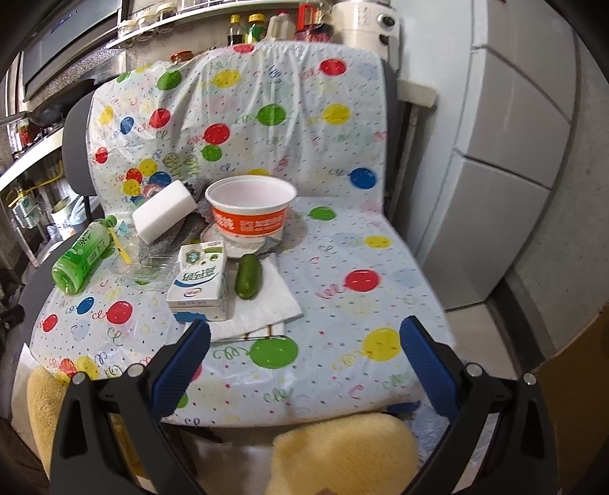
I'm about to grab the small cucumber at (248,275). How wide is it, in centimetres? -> 3 centimetres
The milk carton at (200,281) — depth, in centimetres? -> 25 centimetres
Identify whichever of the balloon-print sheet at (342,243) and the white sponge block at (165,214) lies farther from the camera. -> the balloon-print sheet
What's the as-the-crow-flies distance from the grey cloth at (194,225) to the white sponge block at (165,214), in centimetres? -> 6 centimetres
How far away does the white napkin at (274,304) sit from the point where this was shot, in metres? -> 0.28 metres
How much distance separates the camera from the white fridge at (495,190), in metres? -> 0.43 metres
